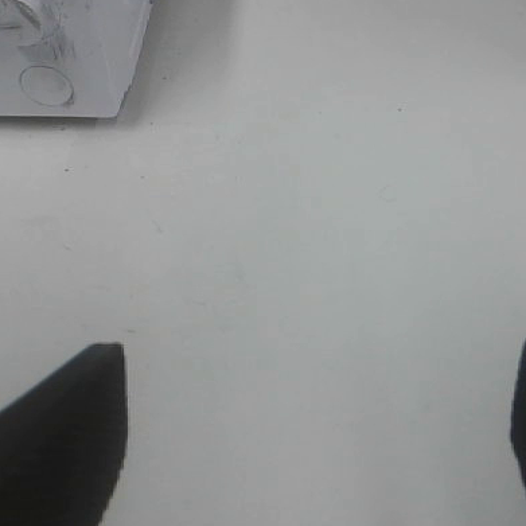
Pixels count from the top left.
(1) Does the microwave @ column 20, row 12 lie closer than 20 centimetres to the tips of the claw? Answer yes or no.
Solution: No
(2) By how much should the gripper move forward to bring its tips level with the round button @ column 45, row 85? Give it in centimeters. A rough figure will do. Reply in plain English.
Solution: Measured along the approach axis, the fingertips are short of the round button @ column 45, row 85 by 39 centimetres.
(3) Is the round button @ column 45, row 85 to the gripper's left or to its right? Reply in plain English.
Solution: The lateral correction needed for the round button @ column 45, row 85 is to the left.
